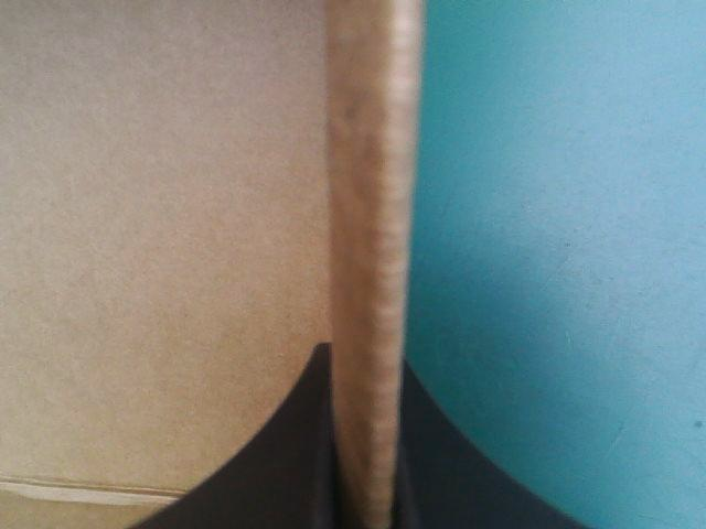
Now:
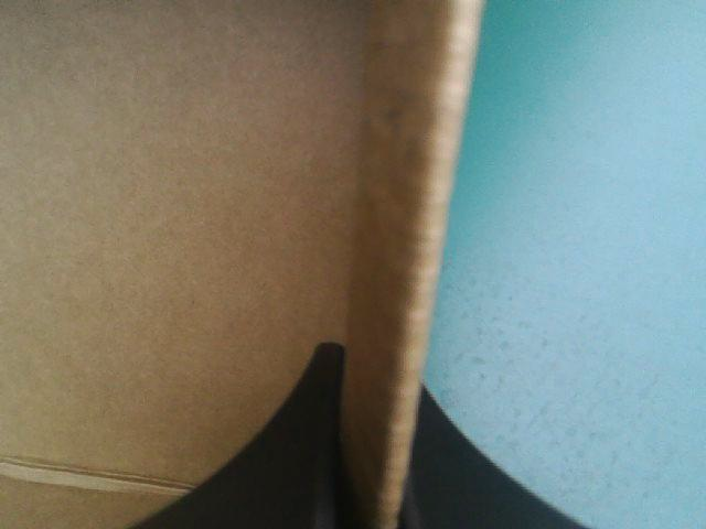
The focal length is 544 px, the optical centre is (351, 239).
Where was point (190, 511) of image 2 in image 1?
on the gripper
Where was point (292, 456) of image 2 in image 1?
on the gripper
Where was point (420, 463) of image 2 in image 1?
on the gripper
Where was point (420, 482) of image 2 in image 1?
on the gripper
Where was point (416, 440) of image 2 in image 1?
on the gripper
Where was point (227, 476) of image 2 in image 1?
on the gripper
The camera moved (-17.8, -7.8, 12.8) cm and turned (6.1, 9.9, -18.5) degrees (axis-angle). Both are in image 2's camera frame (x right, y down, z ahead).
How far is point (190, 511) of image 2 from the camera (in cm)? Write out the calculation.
Match in image 1: it moves with the camera, so can't triangulate
Depth: about 6.1 cm
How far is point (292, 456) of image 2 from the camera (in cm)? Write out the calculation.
Match in image 1: it moves with the camera, so can't triangulate
Depth: about 7.5 cm
